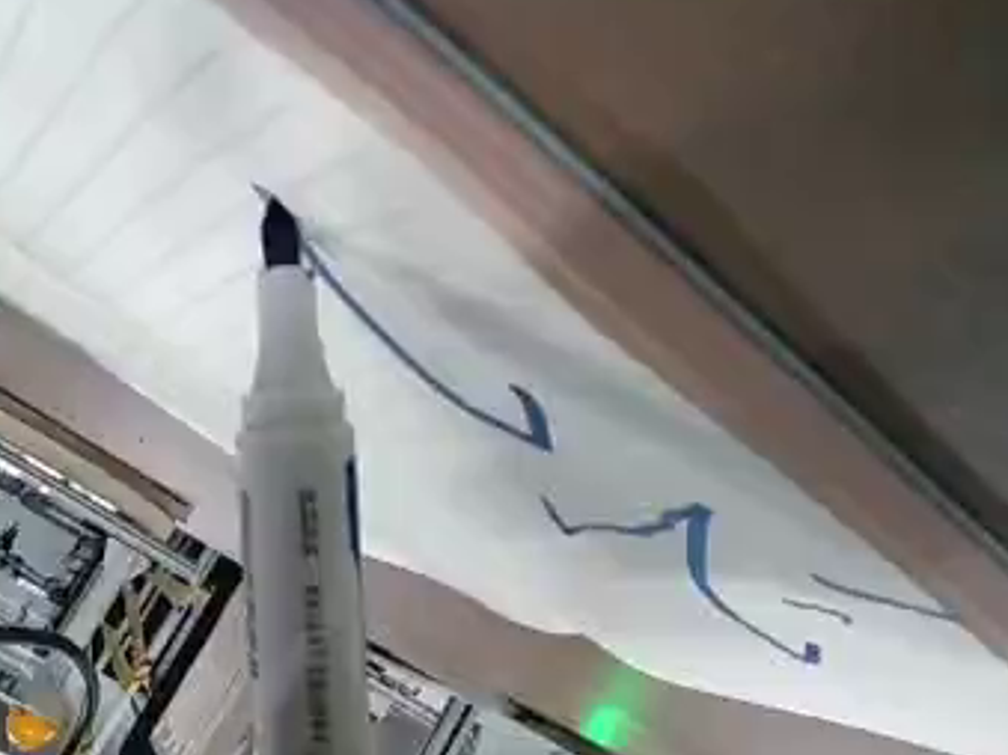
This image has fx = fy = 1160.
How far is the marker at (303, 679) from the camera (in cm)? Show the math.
Actual span ~ 1.3 cm
Endpoints: (254, 682), (364, 676)
Span in pixels = sqrt((364 - 254)**2 + (682 - 676)**2) = 110 px
Depth = focal length * actual span / span in pixels = 1160 * 1.3 / 110 = 13.7 cm
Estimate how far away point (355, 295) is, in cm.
14.6
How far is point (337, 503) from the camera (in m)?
0.134
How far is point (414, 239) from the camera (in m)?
0.119
